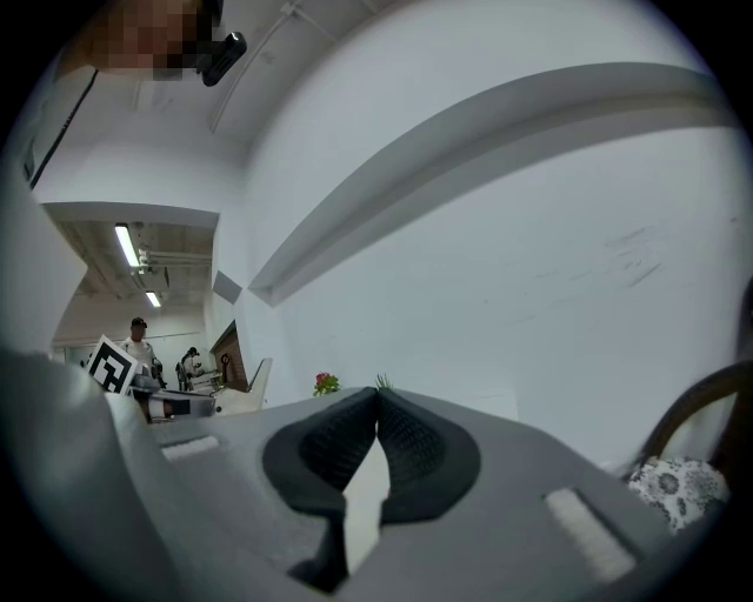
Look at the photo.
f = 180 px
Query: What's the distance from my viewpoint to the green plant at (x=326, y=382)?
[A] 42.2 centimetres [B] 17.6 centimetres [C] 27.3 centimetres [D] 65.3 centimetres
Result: D
